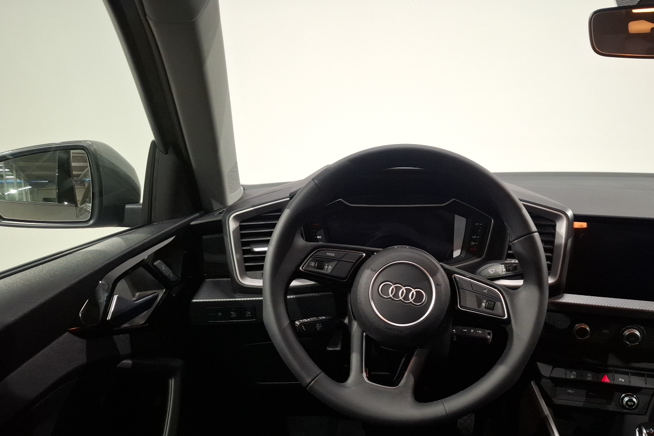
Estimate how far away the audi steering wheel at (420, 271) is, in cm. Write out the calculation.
Opposite edges: (262, 285), (547, 285)
Physical size ≈ 38.3 cm
Size in pixels = 547 − 262 = 285 px
Focal length ≈ 520 px
Depth = focal length × physical size / size in pixels = 520 × 38.3 / 285 = 69.9 cm
